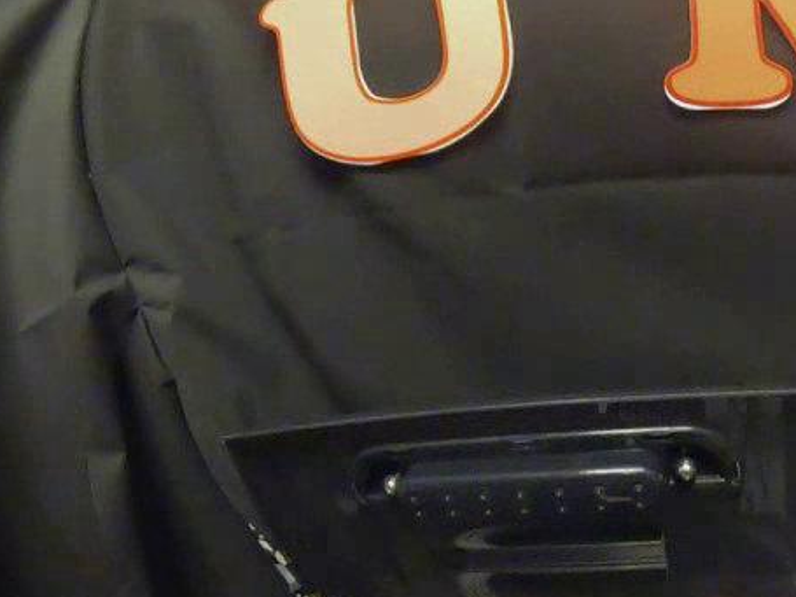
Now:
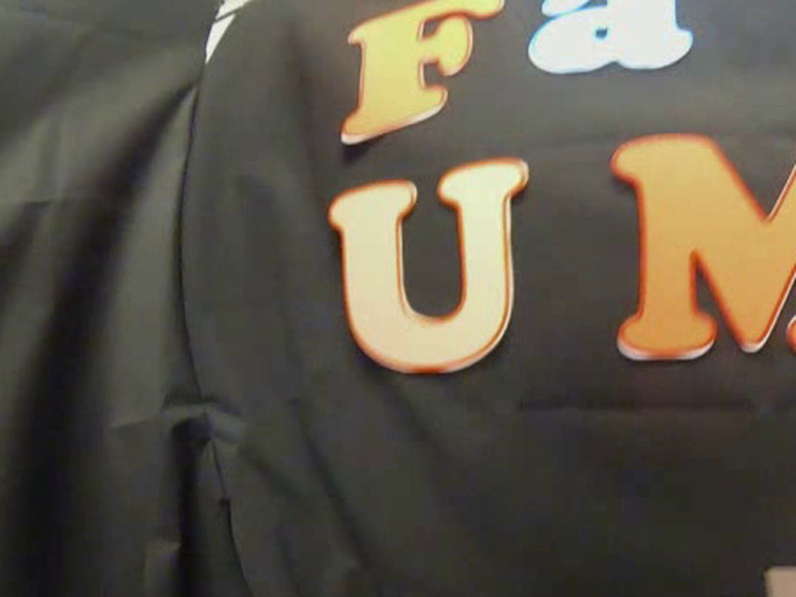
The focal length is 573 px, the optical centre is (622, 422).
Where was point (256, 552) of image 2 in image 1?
[219, 439]
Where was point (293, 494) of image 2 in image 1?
[251, 358]
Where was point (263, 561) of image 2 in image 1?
[230, 448]
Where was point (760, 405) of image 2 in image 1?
out of view
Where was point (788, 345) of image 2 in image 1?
out of view
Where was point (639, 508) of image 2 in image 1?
[700, 314]
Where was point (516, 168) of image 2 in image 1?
out of view
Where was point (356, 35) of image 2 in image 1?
out of view
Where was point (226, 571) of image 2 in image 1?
[189, 471]
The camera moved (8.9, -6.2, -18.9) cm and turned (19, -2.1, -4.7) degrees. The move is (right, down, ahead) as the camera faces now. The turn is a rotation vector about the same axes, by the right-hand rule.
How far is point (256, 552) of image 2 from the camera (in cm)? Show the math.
Same point in image 1: (219, 439)
Lens distortion: too large to triangulate
Depth: about 86.6 cm
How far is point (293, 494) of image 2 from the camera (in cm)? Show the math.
Same point in image 1: (251, 358)
Lens distortion: too large to triangulate
Depth: about 91.7 cm
